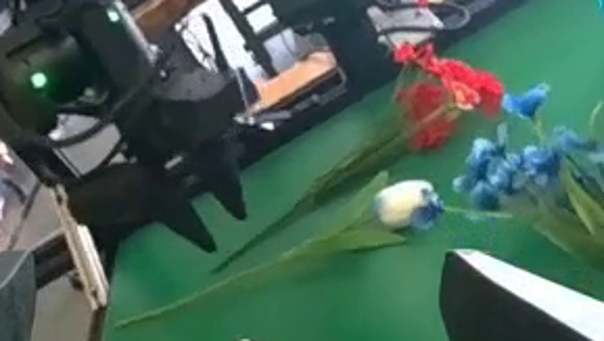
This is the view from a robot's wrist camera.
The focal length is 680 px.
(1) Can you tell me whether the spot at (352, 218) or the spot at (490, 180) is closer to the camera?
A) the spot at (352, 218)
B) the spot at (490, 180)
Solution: B)
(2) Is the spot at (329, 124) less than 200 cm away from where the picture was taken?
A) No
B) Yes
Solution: B)
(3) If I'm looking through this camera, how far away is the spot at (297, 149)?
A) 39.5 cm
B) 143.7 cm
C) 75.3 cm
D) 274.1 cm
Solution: C)
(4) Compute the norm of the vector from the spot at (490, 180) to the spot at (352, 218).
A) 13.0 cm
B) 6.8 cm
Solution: A)
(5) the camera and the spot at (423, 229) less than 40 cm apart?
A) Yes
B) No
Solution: B)
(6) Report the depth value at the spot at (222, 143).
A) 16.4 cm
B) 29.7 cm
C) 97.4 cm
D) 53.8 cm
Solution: D)
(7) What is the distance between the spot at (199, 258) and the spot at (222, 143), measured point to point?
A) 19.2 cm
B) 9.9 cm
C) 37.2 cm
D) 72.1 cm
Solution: A)
